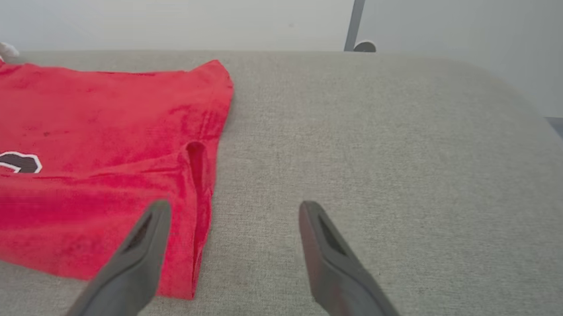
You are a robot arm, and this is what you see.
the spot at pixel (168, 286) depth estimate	0.181m.
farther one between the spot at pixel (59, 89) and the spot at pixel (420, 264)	The spot at pixel (59, 89).
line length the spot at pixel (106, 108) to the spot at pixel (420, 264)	0.279m.
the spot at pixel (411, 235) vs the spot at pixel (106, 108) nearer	The spot at pixel (411, 235).
